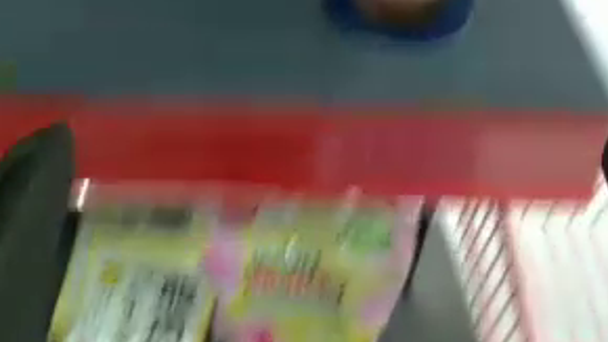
Prompt: Say the depth of the spot at pixel (583, 47). Answer in millimetres. Leave out the unit.
Response: 304

Prompt: Let me know the depth of the spot at pixel (72, 3). Answer in millimetres. Leave out the unit.
Response: 300

Prompt: Between the spot at pixel (470, 28) and the spot at pixel (361, 284), which is nearer the lens?
Response: spot at pixel (470, 28)

